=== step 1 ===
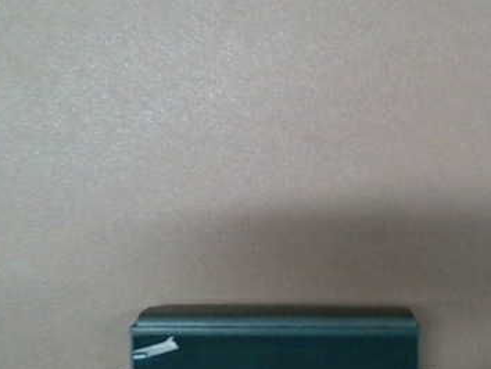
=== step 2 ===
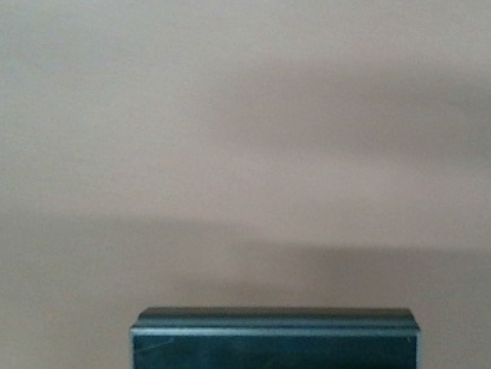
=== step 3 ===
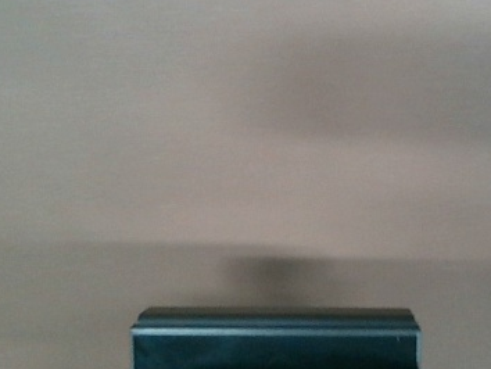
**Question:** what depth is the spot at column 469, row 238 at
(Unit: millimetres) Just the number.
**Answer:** 179

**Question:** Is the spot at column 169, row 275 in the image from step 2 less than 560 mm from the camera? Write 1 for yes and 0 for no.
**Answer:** 1

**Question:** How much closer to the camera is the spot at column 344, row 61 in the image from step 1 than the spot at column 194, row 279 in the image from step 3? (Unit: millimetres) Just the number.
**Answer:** 50

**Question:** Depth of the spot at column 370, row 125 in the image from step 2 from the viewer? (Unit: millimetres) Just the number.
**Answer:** 205

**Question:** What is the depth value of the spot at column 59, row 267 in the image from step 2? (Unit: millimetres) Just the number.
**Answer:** 242

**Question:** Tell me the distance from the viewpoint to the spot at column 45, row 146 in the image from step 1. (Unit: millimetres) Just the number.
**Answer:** 157

